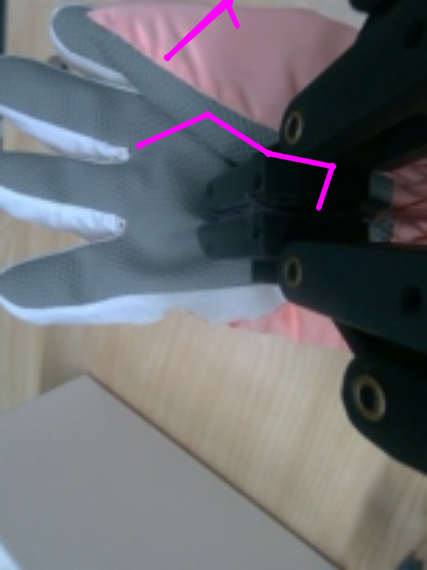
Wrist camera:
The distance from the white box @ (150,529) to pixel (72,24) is 29.1 centimeters.
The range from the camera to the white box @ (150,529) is 27.1 centimeters.
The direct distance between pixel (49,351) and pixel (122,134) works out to 36.6 centimeters.
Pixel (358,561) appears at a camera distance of 27.1 centimeters.
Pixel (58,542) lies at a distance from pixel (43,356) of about 22.9 centimeters.
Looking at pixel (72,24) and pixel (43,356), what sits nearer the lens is pixel (72,24).
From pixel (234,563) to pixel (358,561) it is 8.4 centimeters.
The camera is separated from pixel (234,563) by 26.4 centimeters.
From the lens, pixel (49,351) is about 43.4 centimeters away.
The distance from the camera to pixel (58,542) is 25.0 centimeters.
